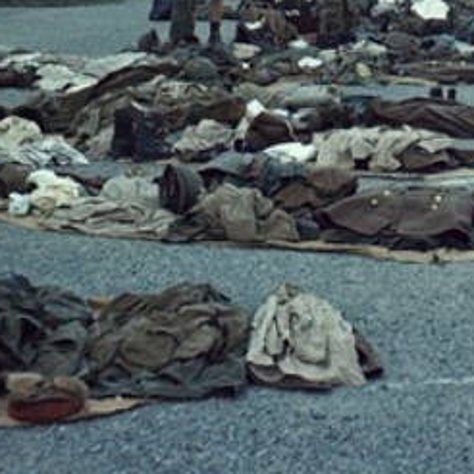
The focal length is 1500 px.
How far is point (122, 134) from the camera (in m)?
10.68
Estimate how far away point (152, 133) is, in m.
10.65
